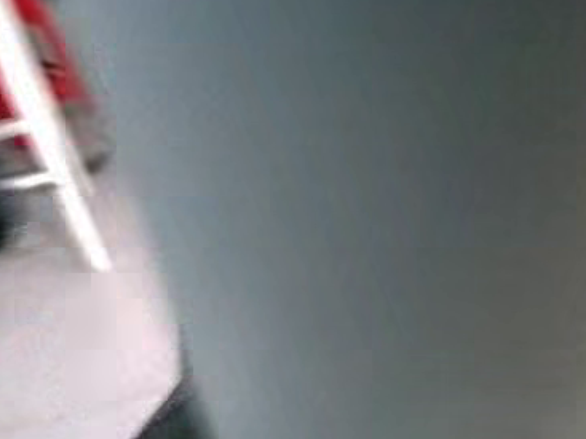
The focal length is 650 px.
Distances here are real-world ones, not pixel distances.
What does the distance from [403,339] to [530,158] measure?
0.018 meters

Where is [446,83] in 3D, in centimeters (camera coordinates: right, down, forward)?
(1.1, -0.9, 4.4)

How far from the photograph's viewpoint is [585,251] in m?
0.048

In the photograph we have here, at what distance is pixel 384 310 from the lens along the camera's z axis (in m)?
0.051

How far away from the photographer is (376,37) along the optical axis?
44 mm

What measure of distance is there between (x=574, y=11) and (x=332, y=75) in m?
0.017

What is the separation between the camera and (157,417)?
0.253 ft

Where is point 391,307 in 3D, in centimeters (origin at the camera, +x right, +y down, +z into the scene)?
(0.8, 0.7, 5.1)

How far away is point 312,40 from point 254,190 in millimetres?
12

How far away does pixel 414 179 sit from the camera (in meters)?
0.047

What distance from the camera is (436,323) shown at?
0.050 m

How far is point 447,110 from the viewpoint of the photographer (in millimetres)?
44

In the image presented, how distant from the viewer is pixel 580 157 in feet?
0.151

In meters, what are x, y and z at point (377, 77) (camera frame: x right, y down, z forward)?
(0.006, -0.010, 0.045)

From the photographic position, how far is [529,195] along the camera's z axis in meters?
0.047
